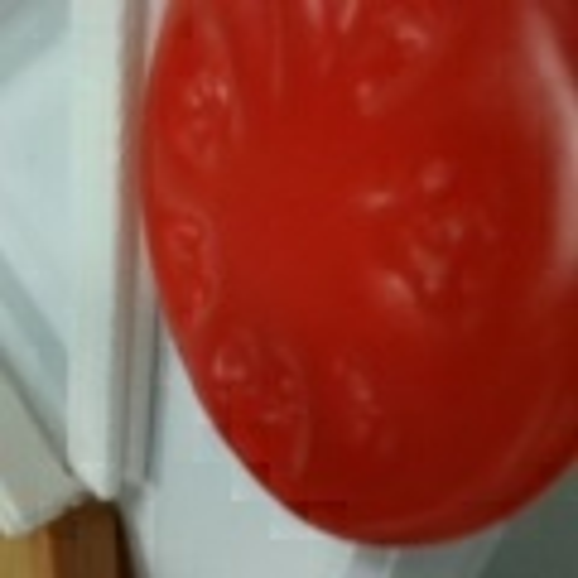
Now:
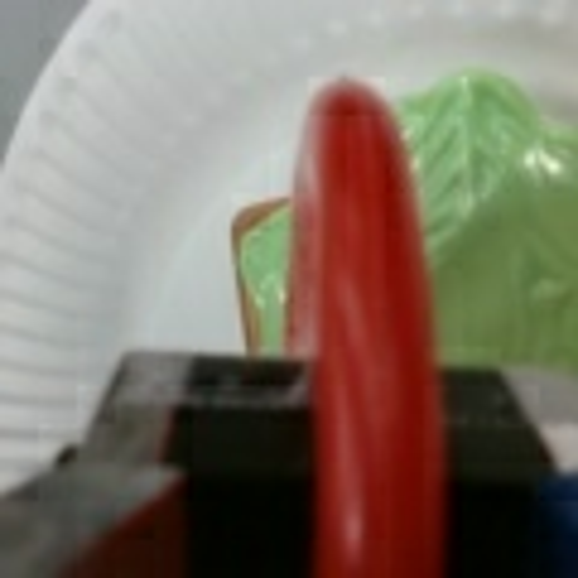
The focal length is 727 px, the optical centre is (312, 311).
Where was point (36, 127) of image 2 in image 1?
out of view
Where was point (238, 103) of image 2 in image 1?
out of view
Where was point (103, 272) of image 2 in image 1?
out of view
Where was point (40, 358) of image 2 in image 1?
out of view
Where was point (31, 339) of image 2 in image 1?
out of view
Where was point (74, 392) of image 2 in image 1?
out of view
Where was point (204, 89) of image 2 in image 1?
out of view
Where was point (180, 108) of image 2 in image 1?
out of view
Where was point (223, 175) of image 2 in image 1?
out of view
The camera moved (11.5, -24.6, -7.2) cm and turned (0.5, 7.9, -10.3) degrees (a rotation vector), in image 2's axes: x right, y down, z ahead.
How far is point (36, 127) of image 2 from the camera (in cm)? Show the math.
In image 1: out of view, so can't triangulate
Depth by eye: about 16.1 cm
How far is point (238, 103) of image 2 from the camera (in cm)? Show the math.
In image 1: out of view, so can't triangulate
Depth by eye: about 14.4 cm
